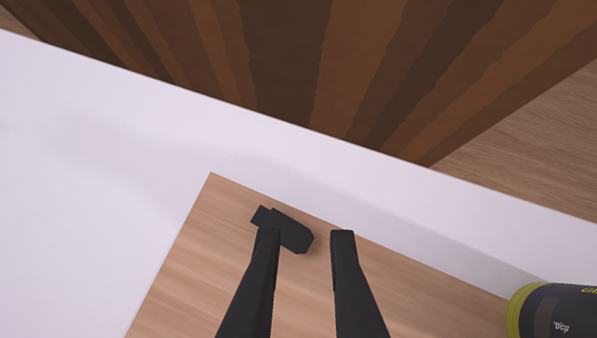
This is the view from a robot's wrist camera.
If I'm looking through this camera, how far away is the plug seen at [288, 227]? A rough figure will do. The photo places the plug seen at [288, 227] at a depth of 24cm.
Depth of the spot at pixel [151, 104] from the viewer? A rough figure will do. The range from the camera to the spot at pixel [151, 104] is 28cm.
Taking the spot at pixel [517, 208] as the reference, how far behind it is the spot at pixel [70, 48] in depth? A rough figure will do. From the viewpoint, the spot at pixel [70, 48] is farther than the spot at pixel [517, 208] by approximately 85cm.
